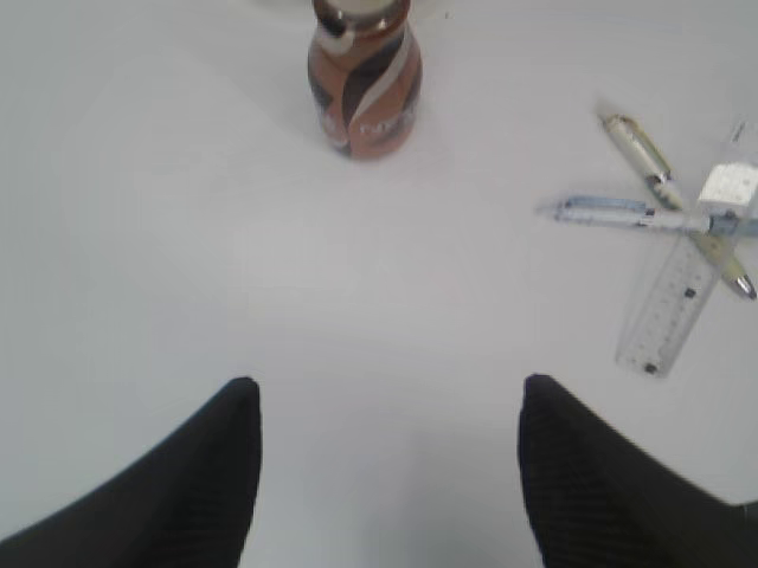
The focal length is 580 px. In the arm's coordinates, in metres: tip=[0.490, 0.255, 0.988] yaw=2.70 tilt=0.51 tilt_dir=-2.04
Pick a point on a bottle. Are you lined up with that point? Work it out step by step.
Bottle: pixel (364, 56)
Going straight down, the gripper lands at: (379, 370)
Offset right in the image ≈ -0.009 m
Offset up in the image ≈ 0.131 m
Image right, in the arm's axes = (cos(yaw), sin(yaw)) = (cos(2.70), sin(2.70)) = (-0.904, 0.427)
Image up, in the arm's axes = (-sin(yaw), cos(yaw)) = (-0.427, -0.904)
Move = offset right * image right + offset up * image up = -0.009 * (-0.904, 0.427) + 0.131 * (-0.427, -0.904) = (-0.048, -0.122) m
Goal = tip + move = (0.490, 0.255) + (-0.048, -0.122) = (0.442, 0.133) m
Distance to move = sqrt((-0.048)^2 + (-0.122)^2) = 0.131 m
Lined up (within 0.02 m)? 0.131 >= 0.02, so no
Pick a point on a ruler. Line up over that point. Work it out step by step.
Ruler: pixel (688, 278)
Going straight down, the gripper lands at: (379, 370)
Offset right in the image ≈ 0.180 m
Offset up in the image ≈ 0.055 m
Image right, in the arm's axes = (cos(yaw), sin(yaw)) = (cos(2.70), sin(2.70)) = (-0.904, 0.427)
Image up, in the arm's axes = (-sin(yaw), cos(yaw)) = (-0.427, -0.904)
Move = offset right * image right + offset up * image up = 0.180 * (-0.904, 0.427) + 0.055 * (-0.427, -0.904) = (-0.186, 0.027) m
Goal = tip + move = (0.490, 0.255) + (-0.186, 0.027) = (0.304, 0.282) m
Distance to move = sqrt((-0.186)^2 + 0.027^2) = 0.188 m
Lined up before the move (within 0.02 m)? 0.188 >= 0.02, so no
